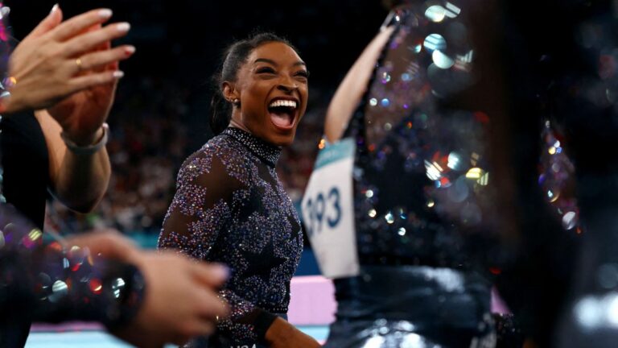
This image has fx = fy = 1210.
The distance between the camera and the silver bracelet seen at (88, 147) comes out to 1.95 m.
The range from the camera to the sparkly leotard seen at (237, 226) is 2.27 m.
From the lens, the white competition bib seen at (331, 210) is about 1.69 m away.
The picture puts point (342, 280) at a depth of 1.69 m.
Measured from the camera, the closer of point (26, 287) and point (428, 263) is point (26, 287).
